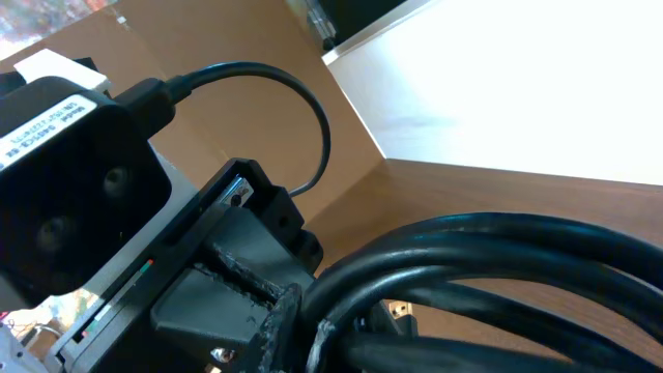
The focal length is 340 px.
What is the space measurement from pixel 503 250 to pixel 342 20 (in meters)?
1.065

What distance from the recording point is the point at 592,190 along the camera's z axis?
0.525m

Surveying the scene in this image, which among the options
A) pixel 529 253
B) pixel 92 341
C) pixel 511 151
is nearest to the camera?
pixel 529 253

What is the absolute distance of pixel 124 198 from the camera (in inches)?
3.71

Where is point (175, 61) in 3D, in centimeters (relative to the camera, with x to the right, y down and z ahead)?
(-40.6, -32.6, 88.5)

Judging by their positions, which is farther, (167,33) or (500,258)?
(167,33)

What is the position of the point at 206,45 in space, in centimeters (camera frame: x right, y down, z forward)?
(-33.2, -38.0, 91.0)

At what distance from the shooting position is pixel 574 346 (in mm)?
66

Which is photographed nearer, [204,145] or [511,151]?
[511,151]

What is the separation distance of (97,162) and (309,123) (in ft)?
3.191

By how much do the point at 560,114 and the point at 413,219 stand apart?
1.115 ft

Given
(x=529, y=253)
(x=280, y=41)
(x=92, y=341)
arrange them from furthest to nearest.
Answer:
(x=280, y=41)
(x=92, y=341)
(x=529, y=253)

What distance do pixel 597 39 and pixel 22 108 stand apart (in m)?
0.555

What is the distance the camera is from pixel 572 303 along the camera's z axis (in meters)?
0.401

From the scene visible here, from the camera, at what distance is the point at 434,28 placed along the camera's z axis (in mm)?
616

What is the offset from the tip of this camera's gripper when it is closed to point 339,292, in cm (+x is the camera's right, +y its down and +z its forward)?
(0.2, -1.1, -2.0)

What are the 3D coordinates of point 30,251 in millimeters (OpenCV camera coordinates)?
(-68, 15, 76)

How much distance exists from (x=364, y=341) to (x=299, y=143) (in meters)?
0.985

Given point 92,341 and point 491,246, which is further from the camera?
point 92,341

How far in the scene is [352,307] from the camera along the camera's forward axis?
2.88 inches

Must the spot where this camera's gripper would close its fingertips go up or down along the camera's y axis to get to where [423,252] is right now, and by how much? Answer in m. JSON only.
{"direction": "up", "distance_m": 0.021}

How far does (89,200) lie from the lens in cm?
8.4

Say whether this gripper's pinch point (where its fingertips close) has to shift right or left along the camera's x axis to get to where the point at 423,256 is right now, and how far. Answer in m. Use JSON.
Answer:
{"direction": "right", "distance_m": 0.019}

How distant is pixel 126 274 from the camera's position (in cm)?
12.3

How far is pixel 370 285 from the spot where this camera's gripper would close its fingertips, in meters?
0.027

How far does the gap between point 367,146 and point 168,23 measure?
668mm

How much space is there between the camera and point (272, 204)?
0.520 ft
